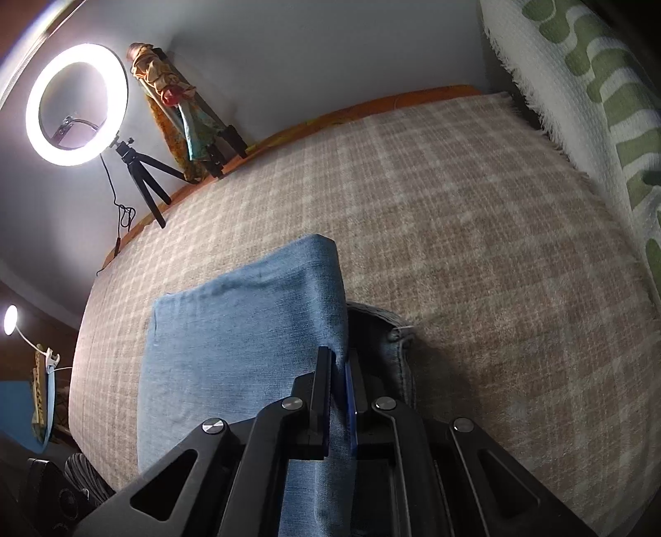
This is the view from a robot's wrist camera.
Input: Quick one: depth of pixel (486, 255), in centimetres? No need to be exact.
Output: 17 cm
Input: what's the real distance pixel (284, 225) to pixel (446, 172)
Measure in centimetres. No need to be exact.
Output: 18 cm
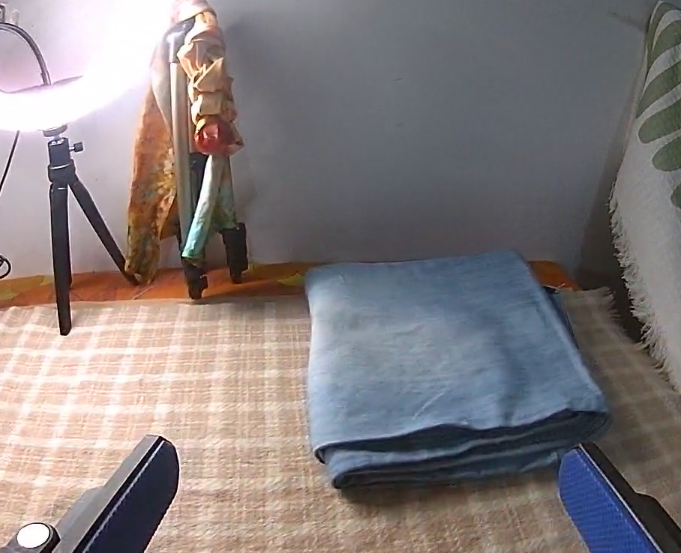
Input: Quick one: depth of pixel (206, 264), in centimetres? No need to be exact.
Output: 55 cm
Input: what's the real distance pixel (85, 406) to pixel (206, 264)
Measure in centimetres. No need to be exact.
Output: 24 cm
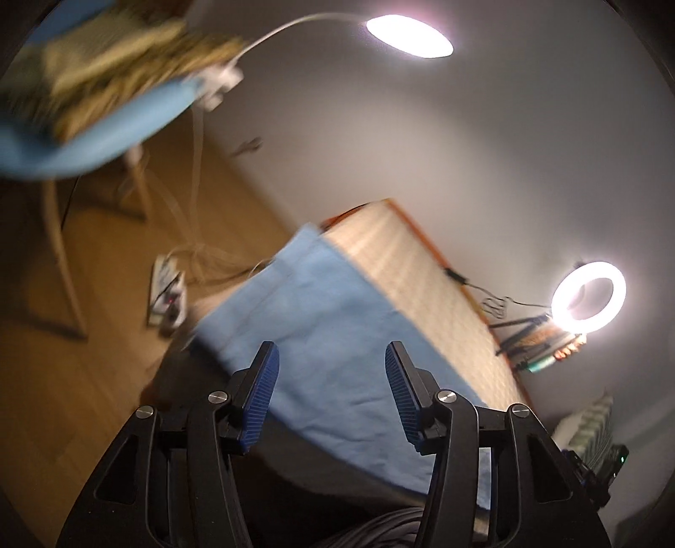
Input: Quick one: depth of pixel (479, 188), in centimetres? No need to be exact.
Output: 55 cm
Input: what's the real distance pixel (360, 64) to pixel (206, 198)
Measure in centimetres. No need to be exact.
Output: 59 cm
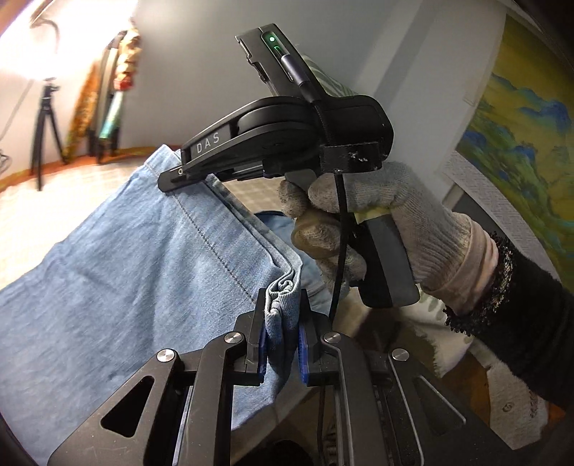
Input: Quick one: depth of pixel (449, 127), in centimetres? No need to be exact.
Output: 87 cm
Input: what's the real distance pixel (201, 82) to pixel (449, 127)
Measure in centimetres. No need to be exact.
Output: 127 cm
